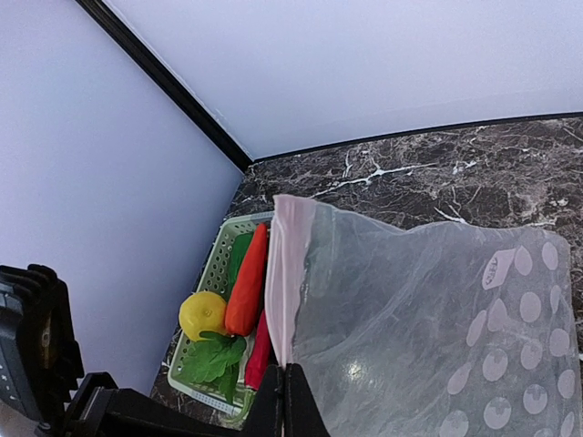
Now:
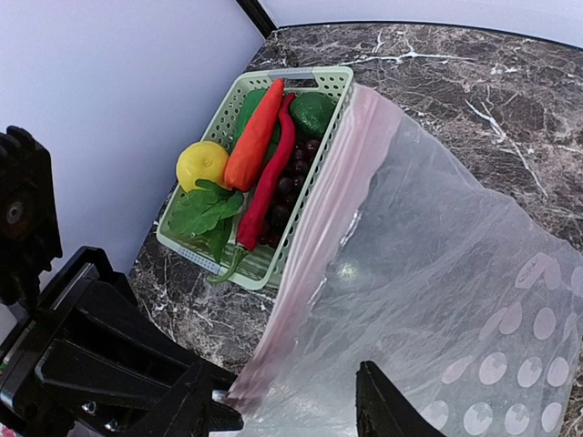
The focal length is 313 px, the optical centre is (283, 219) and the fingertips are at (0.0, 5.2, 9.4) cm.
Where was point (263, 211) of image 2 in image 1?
[266, 354]
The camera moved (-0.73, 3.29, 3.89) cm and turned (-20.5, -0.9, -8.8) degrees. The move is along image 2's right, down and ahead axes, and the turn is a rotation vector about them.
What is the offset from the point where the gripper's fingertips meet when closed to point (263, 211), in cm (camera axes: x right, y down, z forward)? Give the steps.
Same point in image 1: (266, 354)
Lens distortion: too large to triangulate
Depth by eye ≈ 34.2 cm
Right of the camera = (x − centre x) × depth ÷ focal length = (263 − 283) × 34.2 ÷ 313 = -2.2 cm
Down from the camera = (y − centre y) × depth ÷ focal length = (211 − 219) × 34.2 ÷ 313 = -0.9 cm
Offset = (right, down, depth) − fingertips = (-2.2, -0.9, 34.2) − (0.0, 5.2, 9.4) = (-2.2, -6.1, 24.8) cm
If I closed now, would that point be between the fingertips? no
